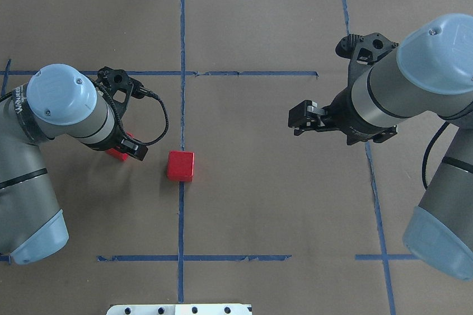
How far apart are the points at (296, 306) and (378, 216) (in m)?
0.243
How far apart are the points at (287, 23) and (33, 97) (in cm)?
66.2
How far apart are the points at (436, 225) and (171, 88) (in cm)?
59.7
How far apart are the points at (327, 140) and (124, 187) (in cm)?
44.4
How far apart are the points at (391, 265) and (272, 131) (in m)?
0.346
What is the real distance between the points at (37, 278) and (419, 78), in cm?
71.3
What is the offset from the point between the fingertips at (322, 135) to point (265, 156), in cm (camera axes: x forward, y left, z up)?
16.3, 6.6, -5.2
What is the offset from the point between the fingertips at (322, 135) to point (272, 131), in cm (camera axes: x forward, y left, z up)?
18.8, 4.7, 0.1
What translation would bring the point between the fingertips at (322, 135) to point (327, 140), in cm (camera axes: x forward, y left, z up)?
18.2, -7.2, -1.9
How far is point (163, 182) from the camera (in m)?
0.810
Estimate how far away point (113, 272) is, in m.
0.744
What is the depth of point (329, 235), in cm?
77.4
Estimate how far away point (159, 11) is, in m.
0.959
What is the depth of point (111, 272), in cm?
74.5
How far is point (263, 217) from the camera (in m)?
0.787
